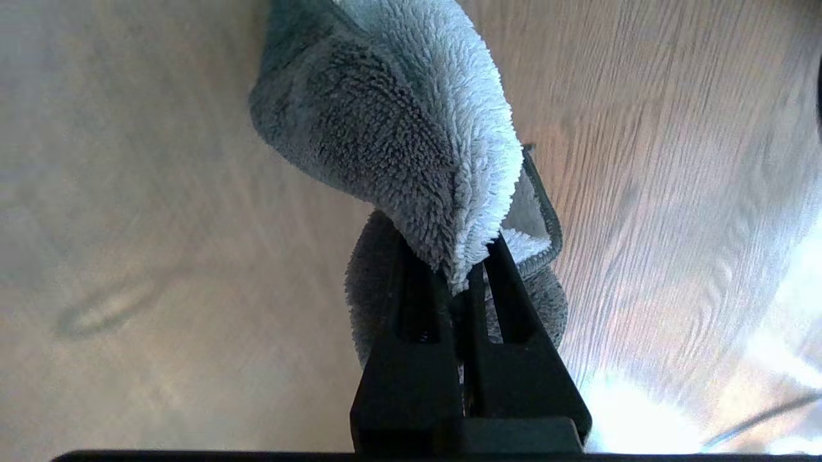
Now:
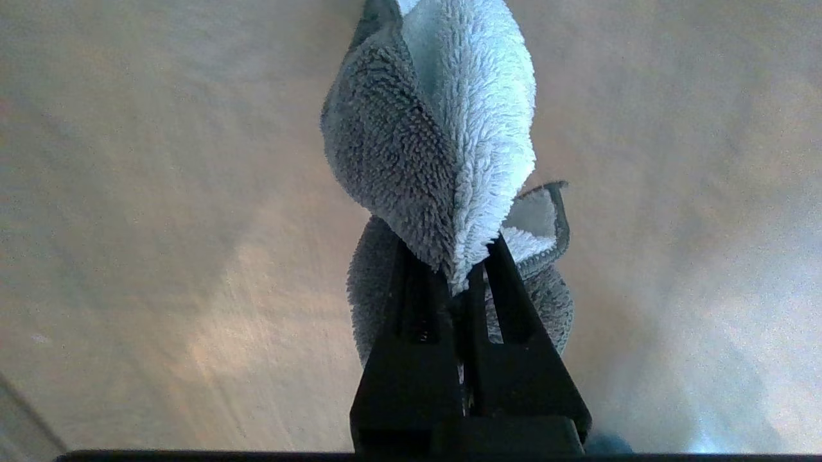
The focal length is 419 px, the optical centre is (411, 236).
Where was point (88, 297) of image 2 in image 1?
out of view
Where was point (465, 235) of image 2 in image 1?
moved
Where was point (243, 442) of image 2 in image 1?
out of view
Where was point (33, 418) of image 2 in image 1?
out of view
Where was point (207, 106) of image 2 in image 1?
out of view
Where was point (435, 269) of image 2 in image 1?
on the gripper
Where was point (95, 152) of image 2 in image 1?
out of view
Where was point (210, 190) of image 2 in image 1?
out of view
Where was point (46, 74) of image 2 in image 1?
out of view
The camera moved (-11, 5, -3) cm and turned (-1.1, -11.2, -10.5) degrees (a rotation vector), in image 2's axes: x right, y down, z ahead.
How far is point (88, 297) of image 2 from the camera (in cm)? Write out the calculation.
Same point in image 1: out of view, so can't triangulate
Estimated depth ≈ 34.6 cm
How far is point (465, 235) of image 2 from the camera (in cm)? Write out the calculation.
Same point in image 1: it moved, so can't triangulate
Estimated depth ≈ 10.0 cm
